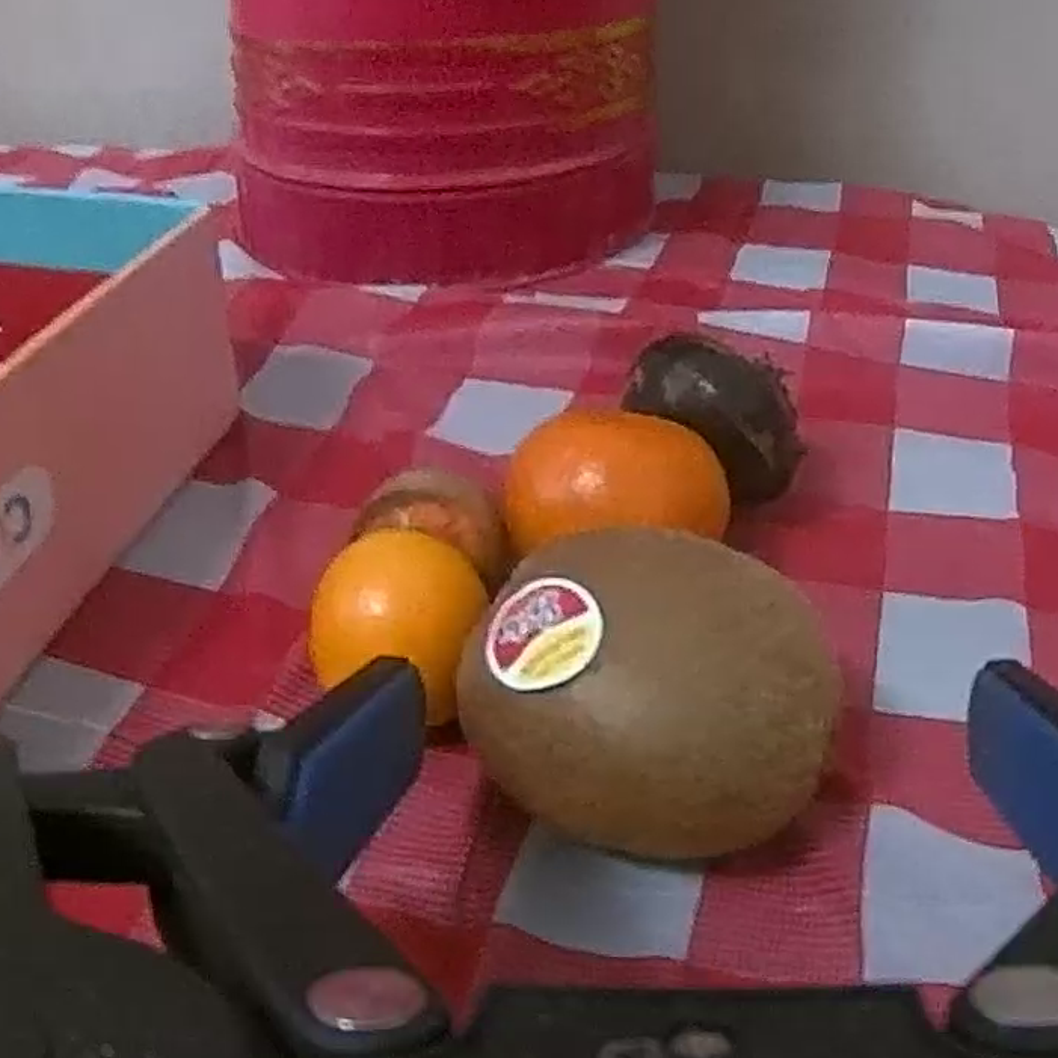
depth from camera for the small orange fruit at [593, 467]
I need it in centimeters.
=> I'd estimate 20.2cm.
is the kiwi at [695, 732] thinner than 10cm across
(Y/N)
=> Y
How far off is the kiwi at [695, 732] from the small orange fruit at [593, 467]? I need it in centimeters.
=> Straight line: 6.7cm.
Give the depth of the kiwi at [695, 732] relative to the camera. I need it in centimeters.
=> About 14.7cm.
